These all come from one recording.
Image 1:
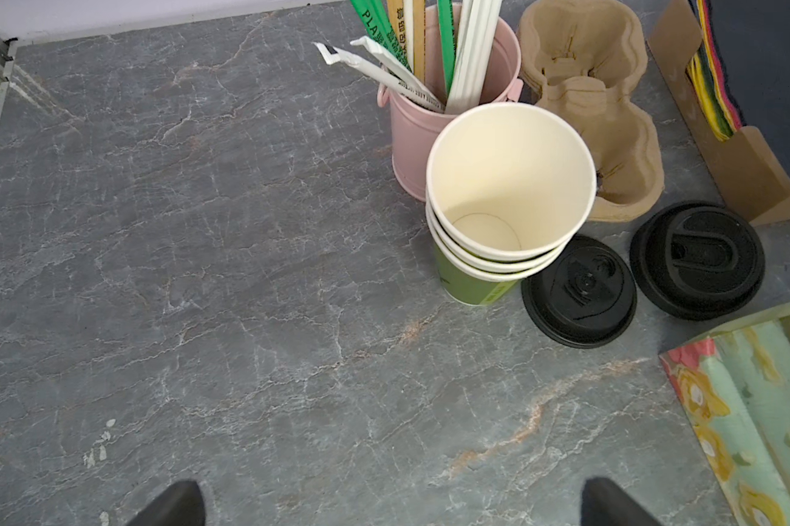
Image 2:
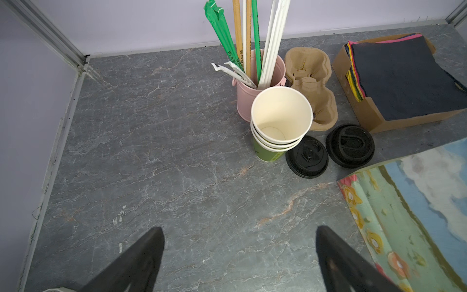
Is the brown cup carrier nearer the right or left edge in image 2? right
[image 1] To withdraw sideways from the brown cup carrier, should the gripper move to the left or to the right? left
